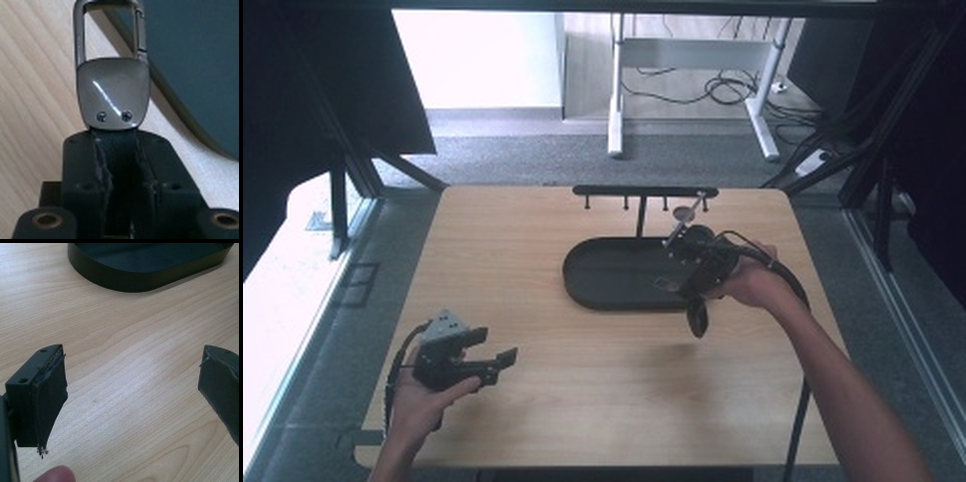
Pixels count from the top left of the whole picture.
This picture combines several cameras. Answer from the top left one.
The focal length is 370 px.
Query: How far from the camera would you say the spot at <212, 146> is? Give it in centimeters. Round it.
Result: 22 cm
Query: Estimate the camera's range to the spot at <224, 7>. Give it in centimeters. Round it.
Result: 24 cm
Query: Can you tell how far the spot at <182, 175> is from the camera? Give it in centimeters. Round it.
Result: 8 cm
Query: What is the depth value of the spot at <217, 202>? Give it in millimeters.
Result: 240 mm
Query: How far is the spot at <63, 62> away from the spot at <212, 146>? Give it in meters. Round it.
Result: 0.10 m
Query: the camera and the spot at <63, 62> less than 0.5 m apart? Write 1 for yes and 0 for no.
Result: 1
